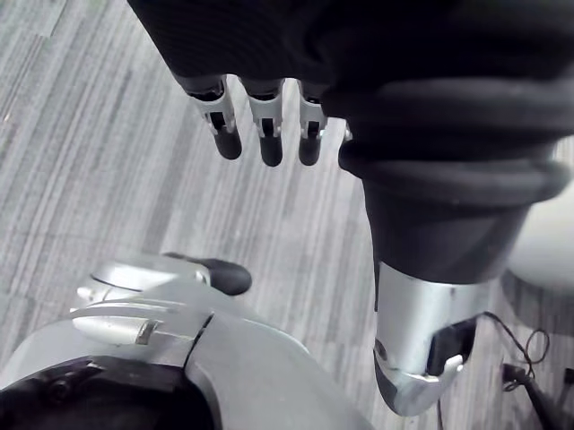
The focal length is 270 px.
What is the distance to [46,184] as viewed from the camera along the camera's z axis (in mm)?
481

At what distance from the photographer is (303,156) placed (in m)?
0.189

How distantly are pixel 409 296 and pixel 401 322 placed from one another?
11 millimetres

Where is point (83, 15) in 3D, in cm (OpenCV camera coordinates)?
(-40.3, -39.6, 51.2)

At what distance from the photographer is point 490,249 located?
7.1cm

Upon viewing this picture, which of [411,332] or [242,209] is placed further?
[242,209]

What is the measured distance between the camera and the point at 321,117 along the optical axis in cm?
14.7

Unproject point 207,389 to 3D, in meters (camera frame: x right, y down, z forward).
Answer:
(-0.049, 0.093, 0.153)

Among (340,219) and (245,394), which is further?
(340,219)

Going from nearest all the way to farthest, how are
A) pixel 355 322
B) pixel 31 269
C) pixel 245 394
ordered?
pixel 245 394, pixel 31 269, pixel 355 322

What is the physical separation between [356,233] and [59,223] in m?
0.602

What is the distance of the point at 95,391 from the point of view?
5.77 inches

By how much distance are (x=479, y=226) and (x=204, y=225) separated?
55.3cm

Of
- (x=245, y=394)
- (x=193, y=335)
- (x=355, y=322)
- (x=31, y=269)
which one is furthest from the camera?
(x=355, y=322)

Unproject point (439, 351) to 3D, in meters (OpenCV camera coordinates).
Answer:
(0.055, 0.049, 0.104)

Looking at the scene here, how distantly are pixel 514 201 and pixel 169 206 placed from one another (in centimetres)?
57.3

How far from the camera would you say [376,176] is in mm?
69

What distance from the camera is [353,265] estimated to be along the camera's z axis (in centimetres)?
66.7

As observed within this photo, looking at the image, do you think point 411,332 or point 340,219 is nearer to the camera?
point 411,332

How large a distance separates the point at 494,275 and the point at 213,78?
116 mm

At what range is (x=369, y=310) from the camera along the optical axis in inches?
26.66

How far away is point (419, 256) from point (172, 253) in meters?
0.550

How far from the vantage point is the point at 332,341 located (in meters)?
0.640
